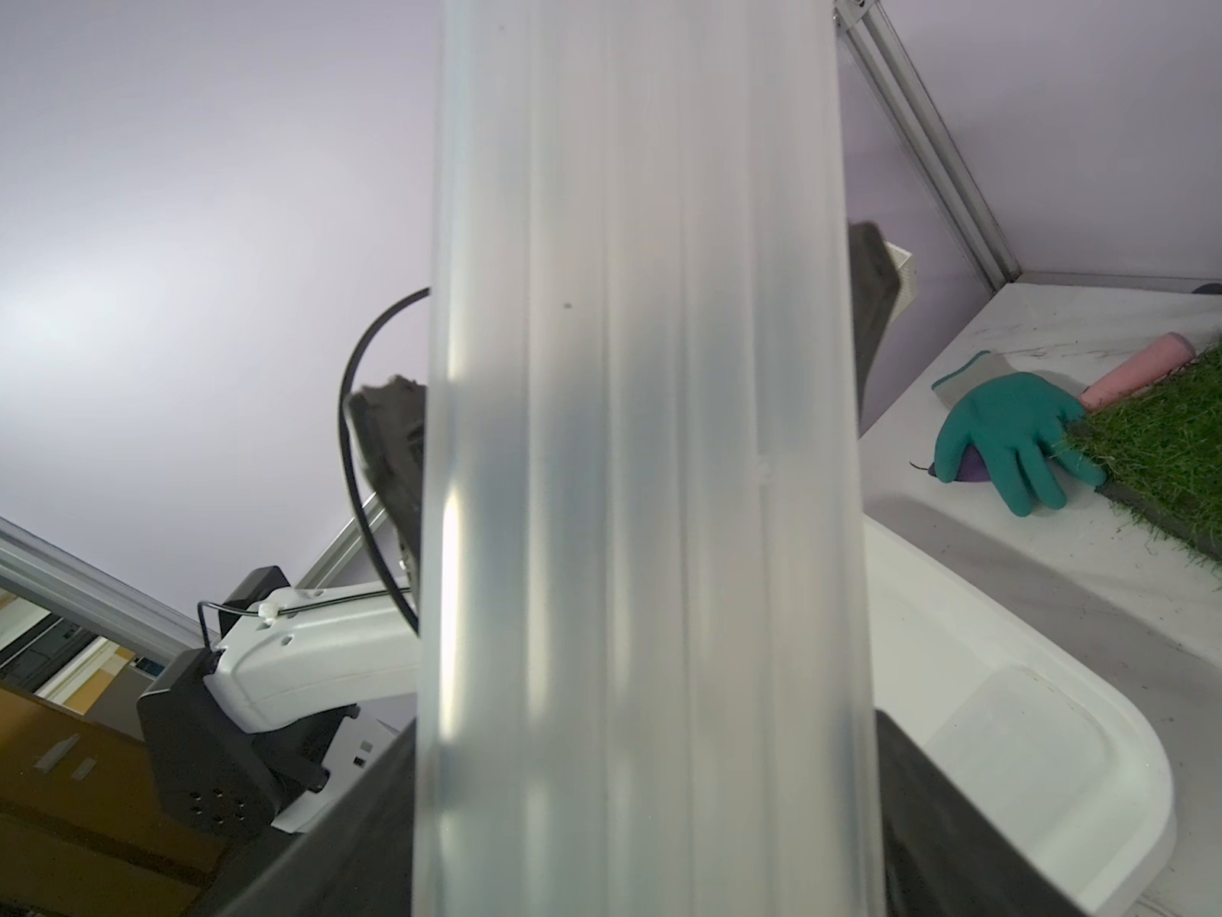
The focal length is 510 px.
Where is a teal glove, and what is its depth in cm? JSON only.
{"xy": [1017, 412], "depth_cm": 49.1}
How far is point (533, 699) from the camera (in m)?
0.076
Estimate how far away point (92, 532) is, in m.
0.596
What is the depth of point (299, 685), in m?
0.281
